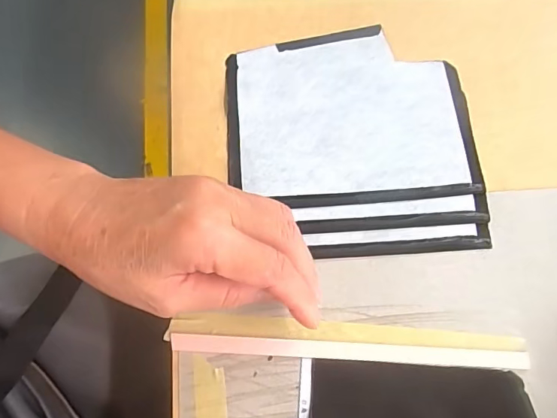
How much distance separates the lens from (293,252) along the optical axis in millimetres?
224

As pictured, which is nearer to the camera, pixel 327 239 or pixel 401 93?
pixel 327 239

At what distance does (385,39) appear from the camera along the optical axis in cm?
32.9

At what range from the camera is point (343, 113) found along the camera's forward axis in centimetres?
31.1

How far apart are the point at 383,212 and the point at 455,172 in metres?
0.059

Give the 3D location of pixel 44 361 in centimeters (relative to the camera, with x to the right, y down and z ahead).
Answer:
(-18.1, 11.8, 34.8)

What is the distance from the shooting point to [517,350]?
260 millimetres

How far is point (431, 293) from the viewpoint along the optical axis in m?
0.274

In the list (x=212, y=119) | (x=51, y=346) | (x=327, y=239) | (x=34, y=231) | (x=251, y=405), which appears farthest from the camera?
(x=51, y=346)

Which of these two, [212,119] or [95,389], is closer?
[212,119]

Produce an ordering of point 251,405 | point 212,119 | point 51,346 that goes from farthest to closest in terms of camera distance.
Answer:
point 51,346 → point 212,119 → point 251,405

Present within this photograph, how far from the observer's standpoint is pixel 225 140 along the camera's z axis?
309 millimetres

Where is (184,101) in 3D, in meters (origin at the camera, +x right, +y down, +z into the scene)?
(-0.068, -0.078, 0.319)

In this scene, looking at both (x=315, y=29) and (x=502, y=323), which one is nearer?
(x=502, y=323)

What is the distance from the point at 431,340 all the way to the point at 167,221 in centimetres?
17.6

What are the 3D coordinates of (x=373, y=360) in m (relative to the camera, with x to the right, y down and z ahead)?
(0.058, 0.092, 0.260)

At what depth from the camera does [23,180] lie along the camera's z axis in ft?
0.753

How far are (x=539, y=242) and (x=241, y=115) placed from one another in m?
0.222

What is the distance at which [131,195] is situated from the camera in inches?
8.67

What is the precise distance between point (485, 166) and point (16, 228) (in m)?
0.290

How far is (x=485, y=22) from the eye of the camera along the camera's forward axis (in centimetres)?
33.3
